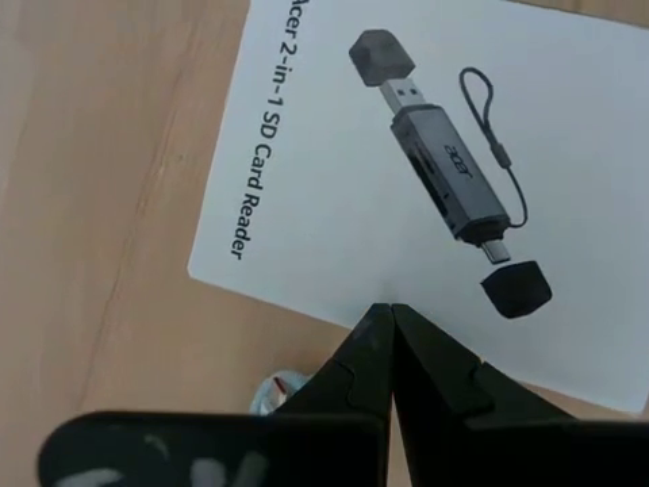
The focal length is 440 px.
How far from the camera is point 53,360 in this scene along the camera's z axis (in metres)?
0.14

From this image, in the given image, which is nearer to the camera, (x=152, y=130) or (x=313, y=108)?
(x=313, y=108)

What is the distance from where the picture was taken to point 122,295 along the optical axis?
5.40 inches

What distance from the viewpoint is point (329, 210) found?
10.8 cm

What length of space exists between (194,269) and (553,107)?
0.314ft

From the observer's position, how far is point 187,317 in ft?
0.44

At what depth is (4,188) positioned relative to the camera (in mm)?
143

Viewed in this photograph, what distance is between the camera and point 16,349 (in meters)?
0.14

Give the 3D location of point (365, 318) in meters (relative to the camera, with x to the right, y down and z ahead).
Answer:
(0.009, 0.016, 0.095)

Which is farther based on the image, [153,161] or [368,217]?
[153,161]

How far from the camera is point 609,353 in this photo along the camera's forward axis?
0.321ft

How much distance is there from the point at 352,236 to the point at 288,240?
0.02 meters

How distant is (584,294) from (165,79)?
12.7 centimetres

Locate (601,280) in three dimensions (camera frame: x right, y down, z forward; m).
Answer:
(0.063, 0.008, 0.097)

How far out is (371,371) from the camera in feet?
0.23

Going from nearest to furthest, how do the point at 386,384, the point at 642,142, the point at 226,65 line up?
the point at 386,384
the point at 642,142
the point at 226,65

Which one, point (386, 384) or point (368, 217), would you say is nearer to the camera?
point (386, 384)

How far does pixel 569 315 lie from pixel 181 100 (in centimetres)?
11.9

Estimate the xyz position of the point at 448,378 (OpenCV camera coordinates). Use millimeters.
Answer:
(19, 21, 67)

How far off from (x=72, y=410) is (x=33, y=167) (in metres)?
0.08

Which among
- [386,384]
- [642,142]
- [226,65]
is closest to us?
[386,384]

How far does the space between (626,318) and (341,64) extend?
0.291ft

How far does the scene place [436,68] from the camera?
4.01 inches
